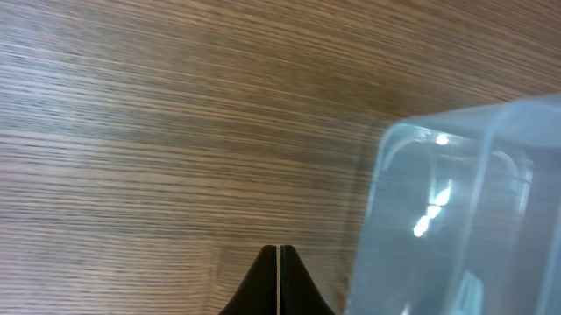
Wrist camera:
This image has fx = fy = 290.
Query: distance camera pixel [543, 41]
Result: 17.5 cm.
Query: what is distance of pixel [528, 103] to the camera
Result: 17.7 cm.
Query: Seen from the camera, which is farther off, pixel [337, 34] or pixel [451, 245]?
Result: Pixel [451, 245].
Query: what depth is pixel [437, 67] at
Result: 15.9 cm.
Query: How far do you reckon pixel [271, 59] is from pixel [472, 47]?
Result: 12.0 cm.
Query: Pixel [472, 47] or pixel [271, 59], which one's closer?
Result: Pixel [271, 59].
